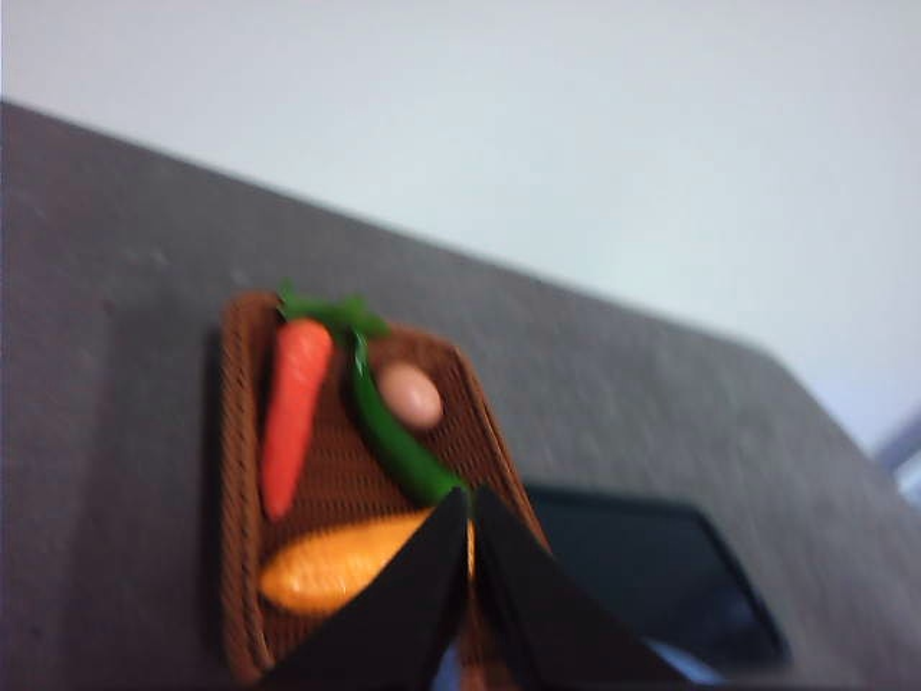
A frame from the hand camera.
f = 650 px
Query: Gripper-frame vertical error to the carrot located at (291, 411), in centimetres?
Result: down by 11.4
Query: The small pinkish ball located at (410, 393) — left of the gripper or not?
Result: yes
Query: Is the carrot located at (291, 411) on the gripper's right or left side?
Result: left
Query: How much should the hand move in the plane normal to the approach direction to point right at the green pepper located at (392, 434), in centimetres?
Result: left by 5.8 / down by 15.1
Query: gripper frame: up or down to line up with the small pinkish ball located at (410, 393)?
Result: down
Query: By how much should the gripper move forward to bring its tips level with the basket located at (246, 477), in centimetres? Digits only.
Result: 19.2
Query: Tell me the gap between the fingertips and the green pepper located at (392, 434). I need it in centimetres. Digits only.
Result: 35.0
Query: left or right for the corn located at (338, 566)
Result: left
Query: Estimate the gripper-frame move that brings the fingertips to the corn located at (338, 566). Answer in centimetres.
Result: left by 6.9 / down by 15.4 / forward by 17.2
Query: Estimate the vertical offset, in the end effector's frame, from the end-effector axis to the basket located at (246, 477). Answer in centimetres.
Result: down by 11.3
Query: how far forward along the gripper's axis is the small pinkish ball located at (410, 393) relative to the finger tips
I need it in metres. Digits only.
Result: 0.348
